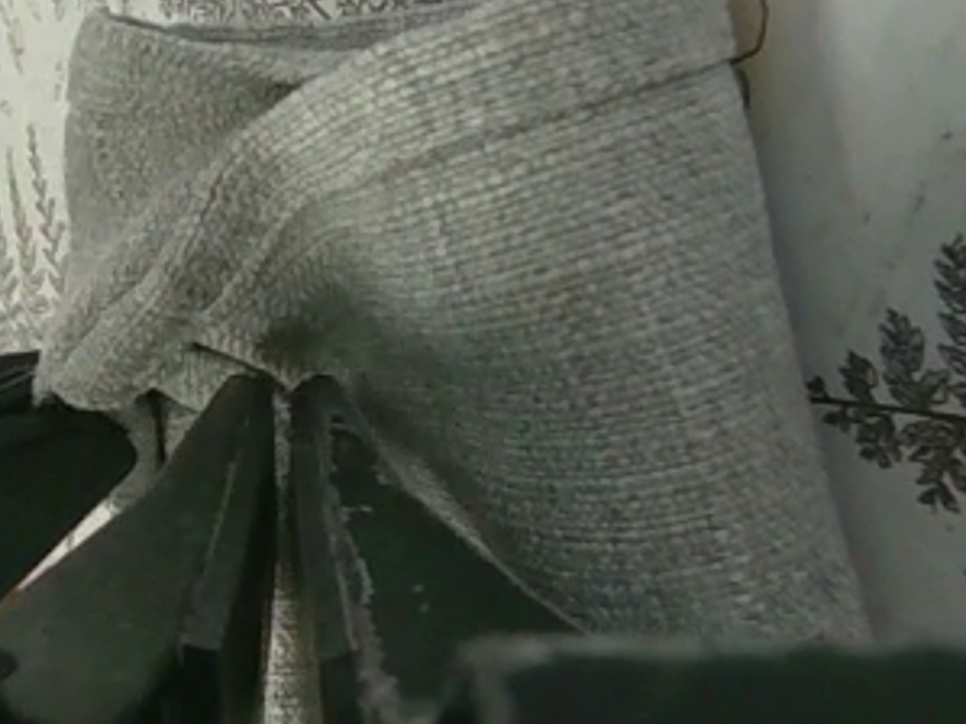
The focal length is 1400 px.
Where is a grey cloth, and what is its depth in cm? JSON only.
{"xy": [421, 205], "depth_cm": 12.2}
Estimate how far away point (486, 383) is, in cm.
12.4
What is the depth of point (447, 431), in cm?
13.0
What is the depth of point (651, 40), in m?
0.117
